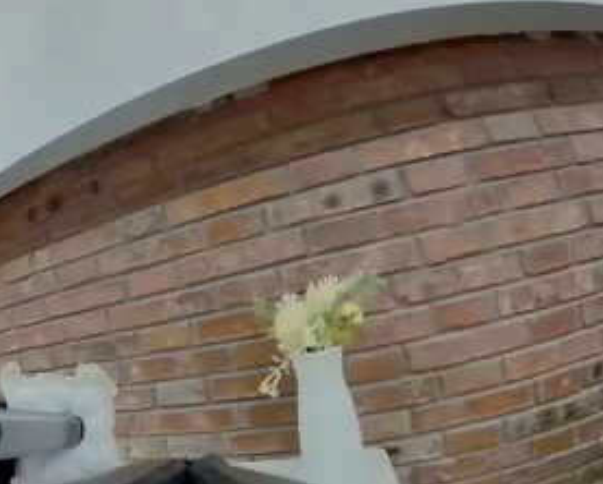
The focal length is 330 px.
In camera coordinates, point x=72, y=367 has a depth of 57.5 cm.
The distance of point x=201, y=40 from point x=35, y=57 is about 35.6 cm.
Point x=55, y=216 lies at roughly 60.5 cm from the camera.
